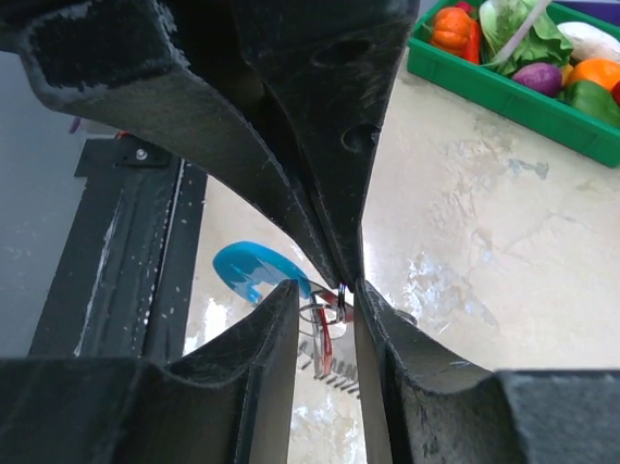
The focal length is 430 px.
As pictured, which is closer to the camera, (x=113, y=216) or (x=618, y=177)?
(x=113, y=216)

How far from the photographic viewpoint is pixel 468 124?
62.4cm

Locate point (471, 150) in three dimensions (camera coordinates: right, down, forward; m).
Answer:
(0.229, -0.116, 0.597)

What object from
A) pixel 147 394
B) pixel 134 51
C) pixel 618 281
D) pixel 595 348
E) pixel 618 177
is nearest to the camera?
pixel 147 394

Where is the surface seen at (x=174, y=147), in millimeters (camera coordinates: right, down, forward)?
(-27, -17, 86)

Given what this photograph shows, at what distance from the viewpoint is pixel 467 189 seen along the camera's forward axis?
22.03 inches

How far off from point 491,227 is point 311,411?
0.311 metres

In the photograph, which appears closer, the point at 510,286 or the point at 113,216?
the point at 510,286

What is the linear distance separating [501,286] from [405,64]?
0.401 meters

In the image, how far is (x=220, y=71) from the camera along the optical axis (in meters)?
0.071

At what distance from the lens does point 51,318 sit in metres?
0.457

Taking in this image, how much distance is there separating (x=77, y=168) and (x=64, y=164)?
0.020 meters

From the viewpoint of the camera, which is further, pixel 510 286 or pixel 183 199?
pixel 183 199

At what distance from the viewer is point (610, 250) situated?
0.511m

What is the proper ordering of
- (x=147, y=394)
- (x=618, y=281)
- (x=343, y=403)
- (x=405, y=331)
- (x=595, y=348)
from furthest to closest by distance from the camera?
(x=618, y=281) > (x=595, y=348) > (x=343, y=403) > (x=405, y=331) > (x=147, y=394)

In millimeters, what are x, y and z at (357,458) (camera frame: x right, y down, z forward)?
(44, 211, 392)

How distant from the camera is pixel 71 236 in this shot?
0.511 metres

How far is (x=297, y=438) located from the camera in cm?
40.2

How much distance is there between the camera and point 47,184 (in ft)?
1.810

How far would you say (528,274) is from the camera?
494mm

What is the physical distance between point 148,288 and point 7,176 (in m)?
0.258

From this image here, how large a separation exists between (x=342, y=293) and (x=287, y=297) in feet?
0.129

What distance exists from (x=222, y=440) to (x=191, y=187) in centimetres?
53.2
